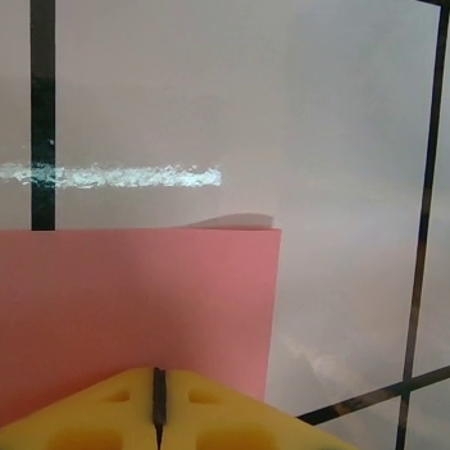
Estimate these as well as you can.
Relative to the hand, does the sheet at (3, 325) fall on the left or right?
left
